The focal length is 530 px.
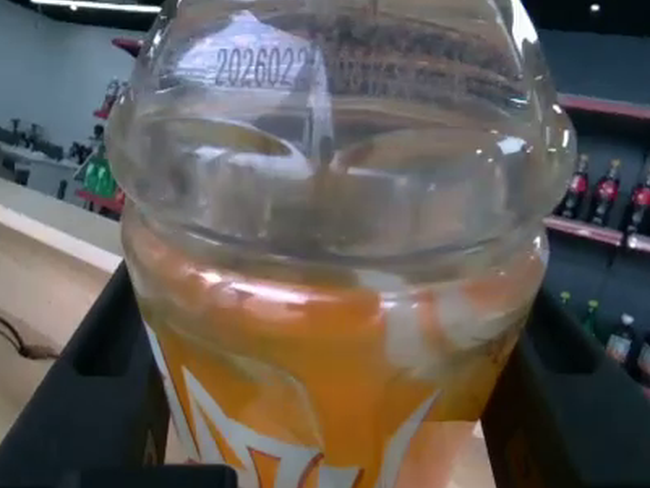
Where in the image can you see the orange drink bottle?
(339,253)

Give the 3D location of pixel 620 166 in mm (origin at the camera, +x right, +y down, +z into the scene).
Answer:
(951, -254, 1808)

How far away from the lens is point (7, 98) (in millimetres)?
4688

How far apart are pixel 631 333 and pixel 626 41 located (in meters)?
1.04

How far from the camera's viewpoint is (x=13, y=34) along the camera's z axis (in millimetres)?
4641

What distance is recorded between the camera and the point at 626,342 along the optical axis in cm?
165.7

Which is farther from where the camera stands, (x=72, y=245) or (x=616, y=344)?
(x=616, y=344)

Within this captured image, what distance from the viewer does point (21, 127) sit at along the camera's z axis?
4770mm

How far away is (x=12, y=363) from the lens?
0.57 m

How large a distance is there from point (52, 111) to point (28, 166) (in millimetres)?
661

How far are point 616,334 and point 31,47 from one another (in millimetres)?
5176

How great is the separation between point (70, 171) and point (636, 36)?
4.35 metres

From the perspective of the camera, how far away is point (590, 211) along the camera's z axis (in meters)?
1.83

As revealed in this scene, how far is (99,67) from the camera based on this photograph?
4883mm

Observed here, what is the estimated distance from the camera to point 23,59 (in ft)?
15.41

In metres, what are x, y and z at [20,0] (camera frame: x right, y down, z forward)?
(-2.814, -2.250, 4.620)

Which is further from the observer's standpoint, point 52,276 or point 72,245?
point 52,276

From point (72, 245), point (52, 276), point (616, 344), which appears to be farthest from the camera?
point (616, 344)
